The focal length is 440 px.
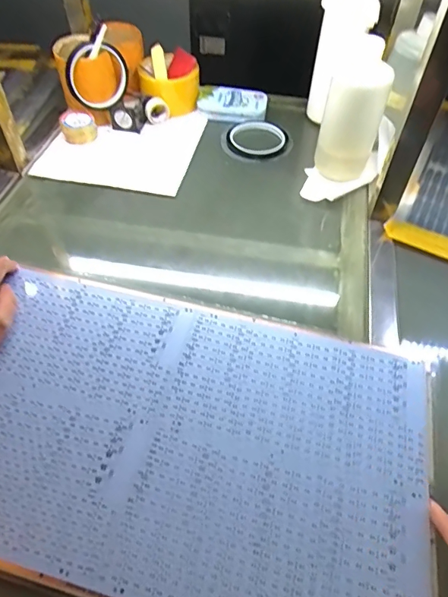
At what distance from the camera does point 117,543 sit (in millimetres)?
332

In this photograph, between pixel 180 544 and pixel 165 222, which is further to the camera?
pixel 165 222

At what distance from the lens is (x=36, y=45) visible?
31.50 inches

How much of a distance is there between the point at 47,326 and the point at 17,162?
0.927ft

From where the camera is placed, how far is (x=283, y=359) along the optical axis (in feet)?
1.423

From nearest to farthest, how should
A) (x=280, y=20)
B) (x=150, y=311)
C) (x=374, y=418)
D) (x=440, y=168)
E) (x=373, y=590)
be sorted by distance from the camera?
1. (x=373, y=590)
2. (x=374, y=418)
3. (x=150, y=311)
4. (x=440, y=168)
5. (x=280, y=20)

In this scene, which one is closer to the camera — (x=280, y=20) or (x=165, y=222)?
(x=165, y=222)

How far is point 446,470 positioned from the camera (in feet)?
1.345

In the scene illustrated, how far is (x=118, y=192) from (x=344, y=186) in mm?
309

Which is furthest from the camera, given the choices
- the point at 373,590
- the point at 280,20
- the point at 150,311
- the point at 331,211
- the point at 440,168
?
the point at 280,20

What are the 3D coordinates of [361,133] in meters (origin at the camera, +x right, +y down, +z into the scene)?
(0.175, -0.210, 0.556)

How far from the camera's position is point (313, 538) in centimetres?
33.5

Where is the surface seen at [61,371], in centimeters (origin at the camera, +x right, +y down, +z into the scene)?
(-15.7, 7.1, 42.3)

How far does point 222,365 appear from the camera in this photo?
0.428 metres

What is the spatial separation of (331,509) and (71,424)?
231mm

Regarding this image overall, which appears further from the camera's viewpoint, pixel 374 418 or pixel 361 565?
pixel 374 418

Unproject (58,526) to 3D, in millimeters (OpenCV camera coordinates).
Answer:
(-129, 178, 341)

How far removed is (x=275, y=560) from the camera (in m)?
0.326

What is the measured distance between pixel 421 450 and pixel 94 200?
483 mm

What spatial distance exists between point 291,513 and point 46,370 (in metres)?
0.259

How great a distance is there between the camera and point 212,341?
1.461ft

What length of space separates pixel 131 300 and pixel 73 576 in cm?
25.4

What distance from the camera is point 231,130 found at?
26.24 inches
